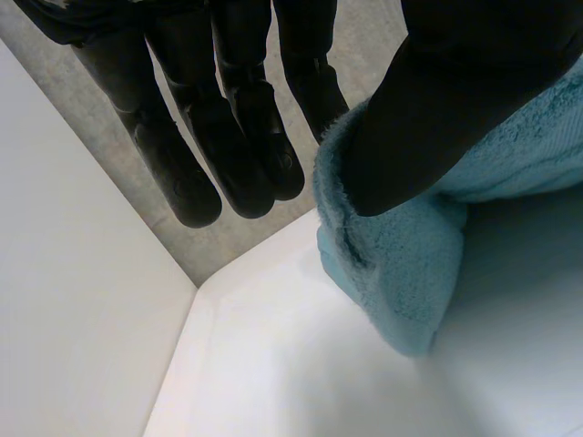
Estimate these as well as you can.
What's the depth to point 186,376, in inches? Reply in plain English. Looking through the camera, point 186,376 is about 15.2 inches away.
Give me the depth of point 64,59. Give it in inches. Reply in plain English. From the viewpoint of this photo, point 64,59 is 22.7 inches away.
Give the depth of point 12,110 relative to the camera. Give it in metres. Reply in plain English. The distance between the lens and point 12,110 is 0.480 metres.
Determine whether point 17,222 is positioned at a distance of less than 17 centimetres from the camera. no
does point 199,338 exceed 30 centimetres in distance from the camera yes
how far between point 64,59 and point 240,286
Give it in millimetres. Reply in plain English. distance from point 64,59 to point 240,286 is roughly 467 millimetres
